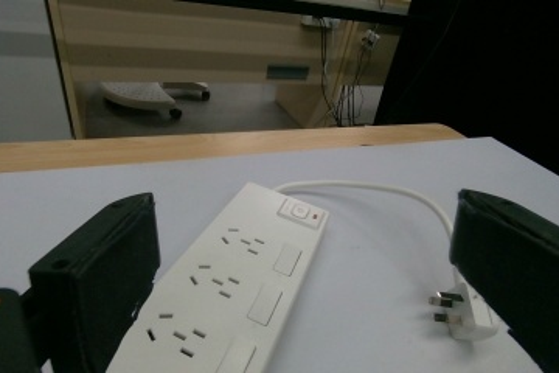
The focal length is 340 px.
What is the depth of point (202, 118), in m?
1.90
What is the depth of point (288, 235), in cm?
27.7
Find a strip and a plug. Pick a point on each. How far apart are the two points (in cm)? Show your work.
Strip: pixel (235, 286), depth ≈ 22.7 cm
Plug: pixel (463, 310), depth ≈ 24.1 cm
Difference in the image plane ≈ 16.4 cm
Depth difference = 24.1 - 22.7 = 1.4 cm
Total distance = sqrt(difference in the image plane^2 + depth difference^2) = sqrt(16.4^2 + 1.4^2) = 16.5 cm
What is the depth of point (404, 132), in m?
0.60
